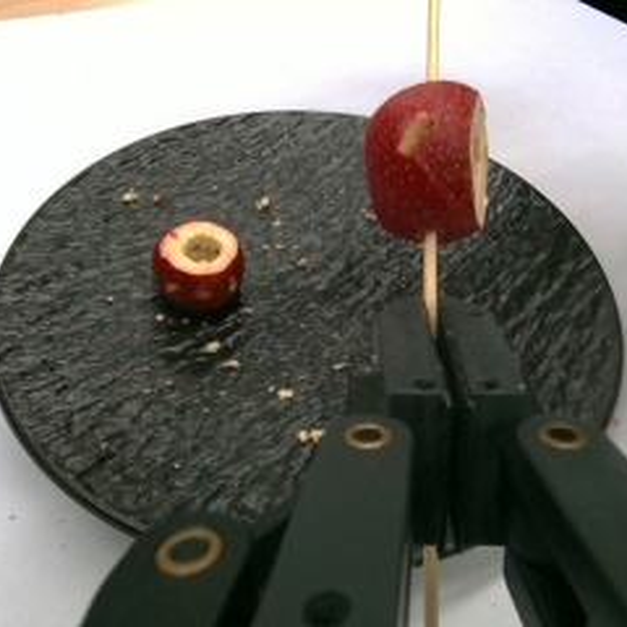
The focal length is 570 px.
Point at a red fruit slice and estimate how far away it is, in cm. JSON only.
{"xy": [424, 134], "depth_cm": 8.7}
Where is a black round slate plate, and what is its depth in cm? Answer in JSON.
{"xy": [155, 427], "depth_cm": 15.7}
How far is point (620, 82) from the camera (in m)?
0.386
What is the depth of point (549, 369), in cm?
18.6
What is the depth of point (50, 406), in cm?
15.2
